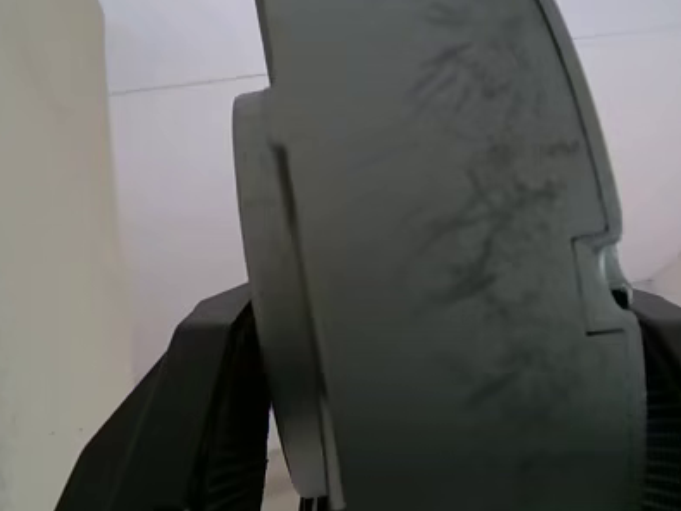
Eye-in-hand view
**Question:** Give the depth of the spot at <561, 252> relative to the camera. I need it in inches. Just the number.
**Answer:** 2.8

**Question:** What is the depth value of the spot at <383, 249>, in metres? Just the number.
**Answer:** 0.072

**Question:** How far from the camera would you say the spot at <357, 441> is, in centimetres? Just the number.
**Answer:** 7.0

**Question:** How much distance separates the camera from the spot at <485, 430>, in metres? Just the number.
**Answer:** 0.070

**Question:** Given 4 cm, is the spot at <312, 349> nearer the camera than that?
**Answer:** nope

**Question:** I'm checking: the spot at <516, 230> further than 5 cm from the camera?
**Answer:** yep

